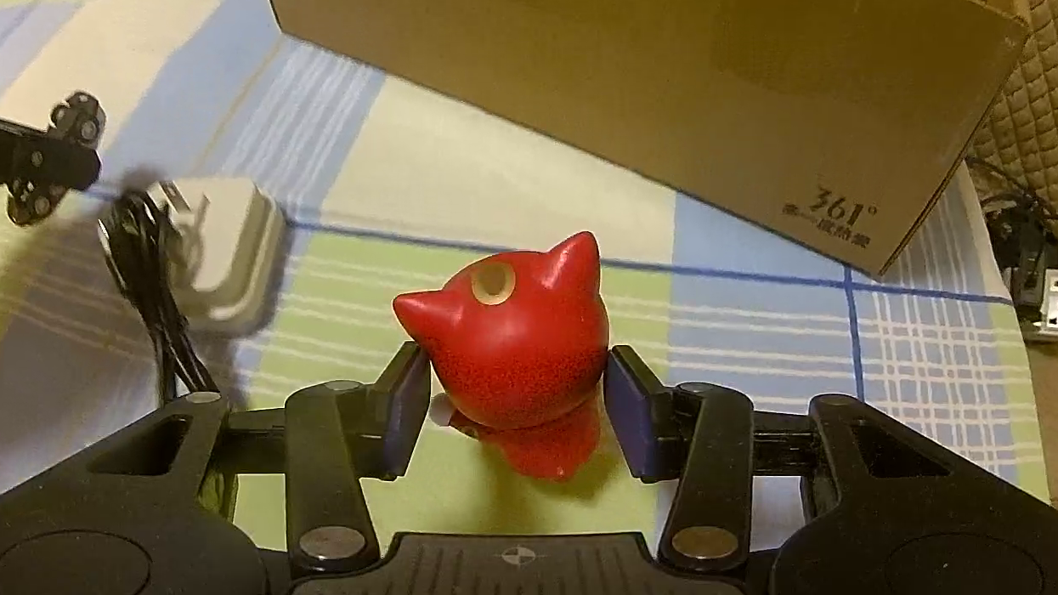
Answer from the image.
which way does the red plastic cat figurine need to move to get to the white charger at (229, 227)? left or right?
left
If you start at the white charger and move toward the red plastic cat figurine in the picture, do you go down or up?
down
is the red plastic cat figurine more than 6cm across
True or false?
false
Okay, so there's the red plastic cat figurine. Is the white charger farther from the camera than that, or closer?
farther
